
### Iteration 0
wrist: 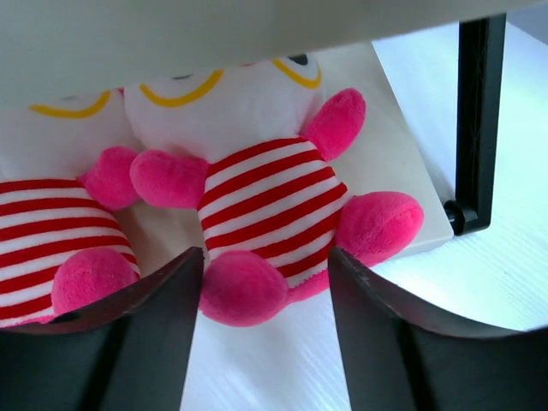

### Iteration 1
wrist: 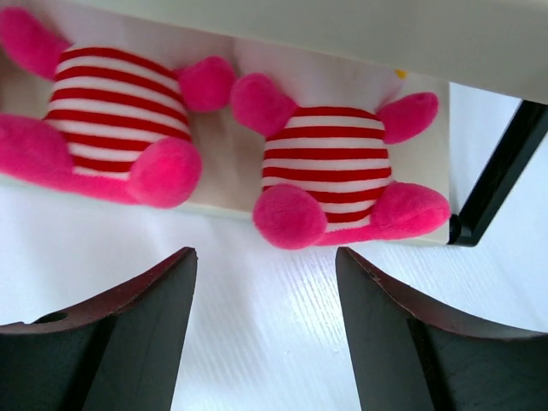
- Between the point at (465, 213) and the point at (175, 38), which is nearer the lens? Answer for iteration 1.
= point at (175, 38)
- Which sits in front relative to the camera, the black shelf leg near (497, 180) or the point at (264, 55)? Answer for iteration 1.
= point at (264, 55)
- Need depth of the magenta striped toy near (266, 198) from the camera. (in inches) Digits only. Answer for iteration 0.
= 6.5
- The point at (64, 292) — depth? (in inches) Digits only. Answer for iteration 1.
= 9.5
